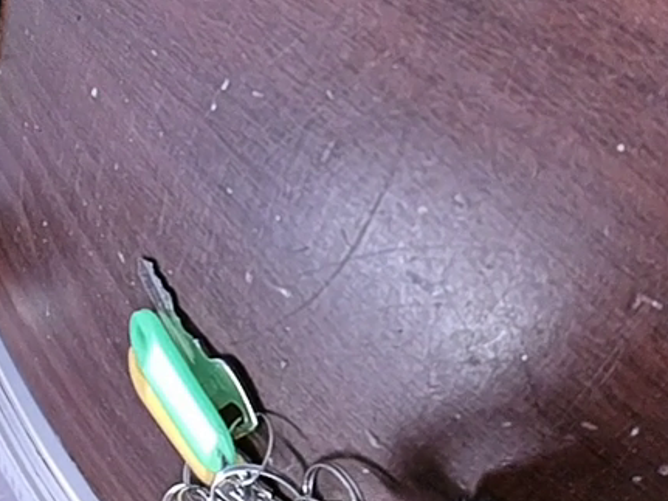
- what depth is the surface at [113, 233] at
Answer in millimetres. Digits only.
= 144
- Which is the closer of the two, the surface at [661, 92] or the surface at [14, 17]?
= surface at [661, 92]
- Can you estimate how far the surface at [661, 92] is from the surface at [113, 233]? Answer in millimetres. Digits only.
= 138
